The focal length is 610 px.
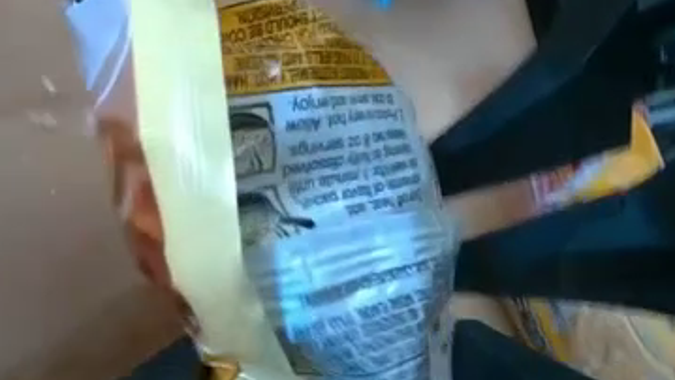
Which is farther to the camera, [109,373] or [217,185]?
[109,373]

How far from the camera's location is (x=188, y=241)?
0.256ft

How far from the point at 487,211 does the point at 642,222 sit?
5.16 inches

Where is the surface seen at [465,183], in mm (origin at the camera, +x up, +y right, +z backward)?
(2, 36, -179)

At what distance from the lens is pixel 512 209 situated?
278mm

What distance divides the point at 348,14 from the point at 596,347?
184 mm

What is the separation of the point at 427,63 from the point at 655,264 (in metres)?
0.16

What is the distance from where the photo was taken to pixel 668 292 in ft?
0.46

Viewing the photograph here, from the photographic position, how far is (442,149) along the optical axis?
0.562ft

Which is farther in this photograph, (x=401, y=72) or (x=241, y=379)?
(x=401, y=72)

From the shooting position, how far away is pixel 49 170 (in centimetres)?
11.2

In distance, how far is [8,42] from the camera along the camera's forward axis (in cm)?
11.0

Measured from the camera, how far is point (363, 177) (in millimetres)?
93

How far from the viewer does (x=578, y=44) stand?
157 mm

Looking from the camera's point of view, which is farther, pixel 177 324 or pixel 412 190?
pixel 177 324

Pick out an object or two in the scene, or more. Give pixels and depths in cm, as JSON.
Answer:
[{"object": "packet", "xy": [311, 271], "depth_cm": 8.6}]

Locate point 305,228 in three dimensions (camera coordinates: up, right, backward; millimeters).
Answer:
(-6, -5, -87)

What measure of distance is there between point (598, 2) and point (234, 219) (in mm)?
117
